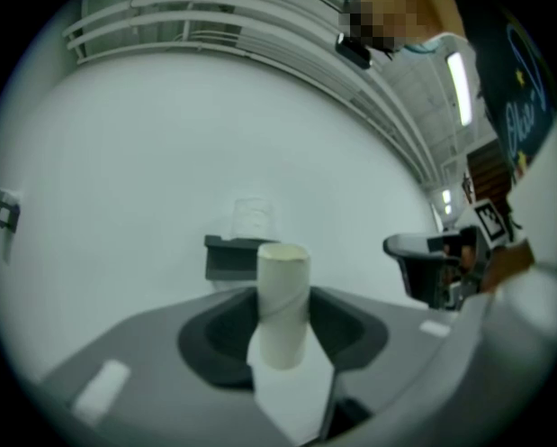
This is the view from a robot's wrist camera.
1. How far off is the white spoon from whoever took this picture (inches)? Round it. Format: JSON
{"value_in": null}
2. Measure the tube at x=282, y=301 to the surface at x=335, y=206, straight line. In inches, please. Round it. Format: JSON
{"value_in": 22}
